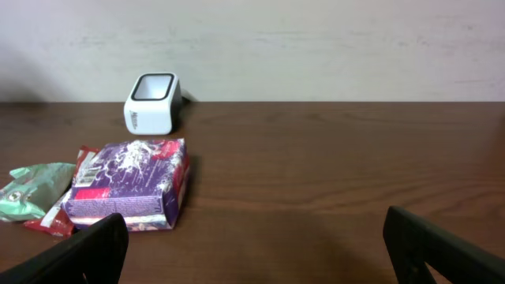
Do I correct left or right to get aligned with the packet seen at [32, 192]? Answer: Left
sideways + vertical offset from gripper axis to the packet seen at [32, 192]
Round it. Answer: Left by 26 cm / down by 11 cm
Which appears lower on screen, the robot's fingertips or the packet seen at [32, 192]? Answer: The robot's fingertips
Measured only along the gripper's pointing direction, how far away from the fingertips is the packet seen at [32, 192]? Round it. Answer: 17 cm
